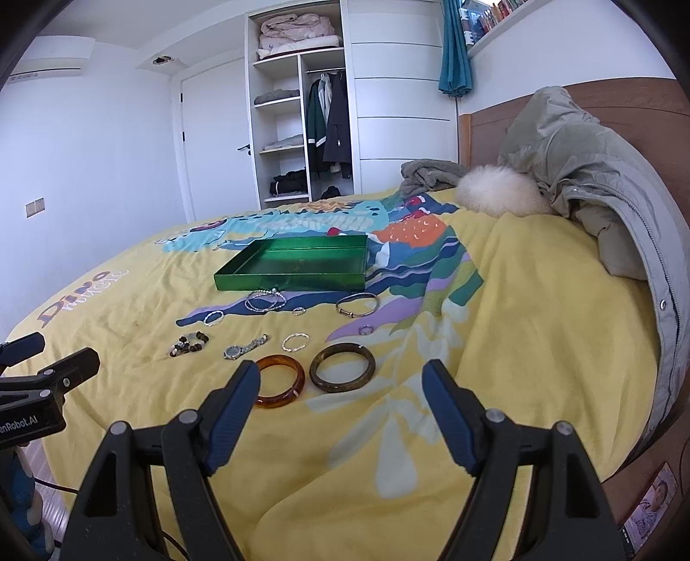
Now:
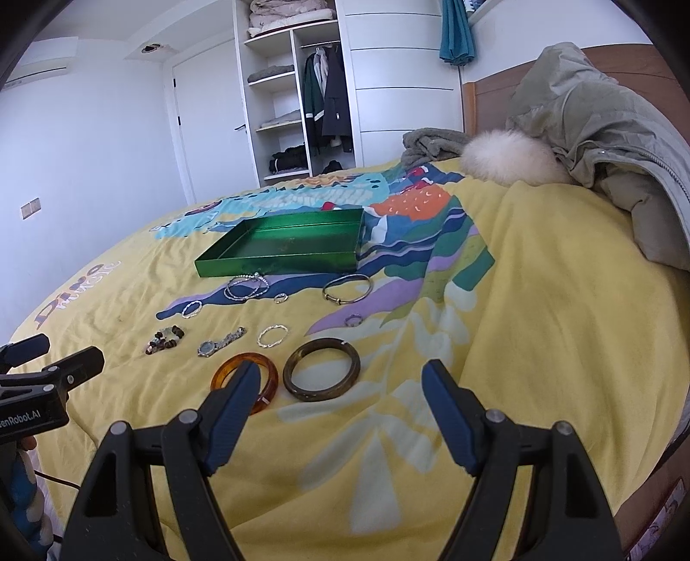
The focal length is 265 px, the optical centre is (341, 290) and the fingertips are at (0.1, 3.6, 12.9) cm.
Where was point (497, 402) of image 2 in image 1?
[486, 392]
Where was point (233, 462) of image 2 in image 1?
[262, 451]
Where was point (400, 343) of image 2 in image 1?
[406, 347]
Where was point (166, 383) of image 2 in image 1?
[194, 382]
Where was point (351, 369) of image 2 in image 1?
[367, 367]
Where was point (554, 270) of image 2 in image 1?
[532, 288]
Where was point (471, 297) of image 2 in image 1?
[464, 310]
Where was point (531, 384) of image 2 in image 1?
[513, 376]
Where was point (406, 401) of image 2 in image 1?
[415, 390]
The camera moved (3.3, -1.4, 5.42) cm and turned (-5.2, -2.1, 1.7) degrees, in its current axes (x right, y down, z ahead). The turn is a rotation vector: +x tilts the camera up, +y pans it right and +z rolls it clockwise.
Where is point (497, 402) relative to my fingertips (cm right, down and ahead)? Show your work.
In image 1: (486, 392)
Lens distortion: too large to triangulate
Depth ≈ 15.3 cm
Right of the camera ≈ 11.1 cm
Down from the camera ≈ 8.0 cm
Offset = (right, down, depth) − fingertips = (11.1, 8.0, 15.3) − (0.1, 3.6, 12.9) = (11.0, 4.4, 2.4) cm
Between the fingers? no
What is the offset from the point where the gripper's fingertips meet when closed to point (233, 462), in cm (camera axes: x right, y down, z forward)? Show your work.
In image 1: (262, 451)
Lens distortion: too large to triangulate
Depth ≈ 17.3 cm
Right of the camera ≈ -8.9 cm
Down from the camera ≈ 14.3 cm
Offset = (right, down, depth) − fingertips = (-8.9, 14.3, 17.3) − (0.1, 3.6, 12.9) = (-9.0, 10.7, 4.4) cm
Between the fingers? no
